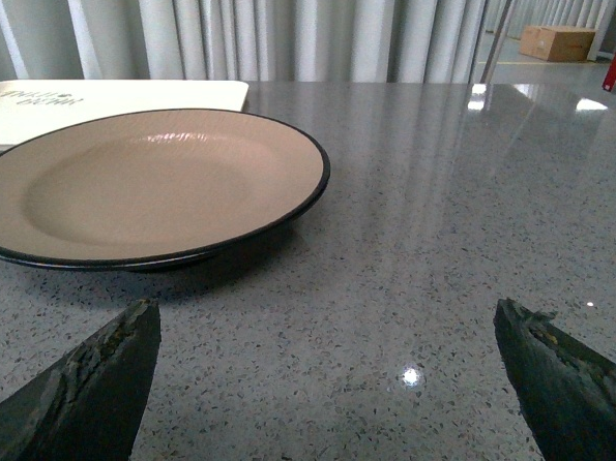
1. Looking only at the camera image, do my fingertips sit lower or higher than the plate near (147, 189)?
lower
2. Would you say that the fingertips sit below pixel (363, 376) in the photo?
no
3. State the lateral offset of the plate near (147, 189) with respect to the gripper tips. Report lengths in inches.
left: 4.2
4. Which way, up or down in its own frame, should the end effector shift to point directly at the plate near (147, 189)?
down
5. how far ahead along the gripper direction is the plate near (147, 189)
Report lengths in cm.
18.9
